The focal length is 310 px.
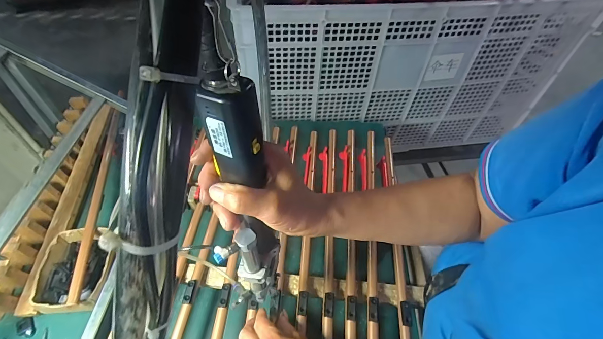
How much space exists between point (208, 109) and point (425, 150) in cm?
114.3

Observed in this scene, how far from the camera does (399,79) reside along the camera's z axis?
90.1cm

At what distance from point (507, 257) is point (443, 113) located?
889mm

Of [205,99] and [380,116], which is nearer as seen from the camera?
[205,99]

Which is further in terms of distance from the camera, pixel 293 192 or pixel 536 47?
pixel 536 47

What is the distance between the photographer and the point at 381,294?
507 millimetres

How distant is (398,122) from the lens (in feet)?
3.451

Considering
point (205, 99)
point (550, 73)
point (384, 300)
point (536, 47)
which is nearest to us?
point (205, 99)

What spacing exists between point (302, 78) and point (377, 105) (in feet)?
0.858

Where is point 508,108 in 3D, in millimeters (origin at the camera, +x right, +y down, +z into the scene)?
(736, -218, 1109)

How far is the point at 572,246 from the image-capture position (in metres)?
0.214

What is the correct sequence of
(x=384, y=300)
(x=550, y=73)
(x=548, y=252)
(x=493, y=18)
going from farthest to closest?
(x=550, y=73) > (x=493, y=18) > (x=384, y=300) > (x=548, y=252)

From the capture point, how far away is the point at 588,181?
0.683ft

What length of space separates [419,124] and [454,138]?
0.213 metres

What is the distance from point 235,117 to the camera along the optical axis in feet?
0.698

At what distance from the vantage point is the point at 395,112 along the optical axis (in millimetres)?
1011

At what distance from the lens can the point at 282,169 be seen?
0.282 meters

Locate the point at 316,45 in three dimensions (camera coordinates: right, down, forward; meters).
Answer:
(0.038, -0.314, 0.789)

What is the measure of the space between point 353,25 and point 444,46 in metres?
0.278

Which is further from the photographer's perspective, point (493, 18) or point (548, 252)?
point (493, 18)

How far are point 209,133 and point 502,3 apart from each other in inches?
33.56

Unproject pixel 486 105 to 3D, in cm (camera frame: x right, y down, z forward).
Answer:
(63.5, -22.1, 107.2)

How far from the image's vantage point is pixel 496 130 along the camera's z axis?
118.7cm
